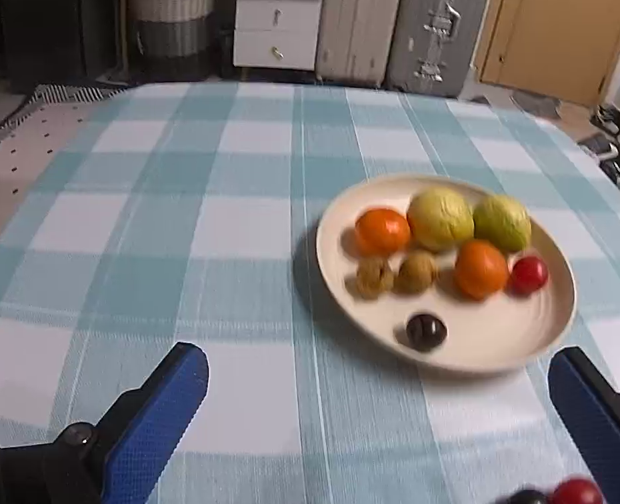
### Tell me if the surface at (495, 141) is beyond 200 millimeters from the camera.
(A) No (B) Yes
(B)

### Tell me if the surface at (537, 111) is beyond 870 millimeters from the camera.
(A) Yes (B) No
(A)

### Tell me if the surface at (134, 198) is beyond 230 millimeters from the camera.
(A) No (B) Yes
(B)

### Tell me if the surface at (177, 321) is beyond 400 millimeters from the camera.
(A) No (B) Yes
(A)

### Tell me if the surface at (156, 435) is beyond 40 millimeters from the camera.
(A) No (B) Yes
(B)

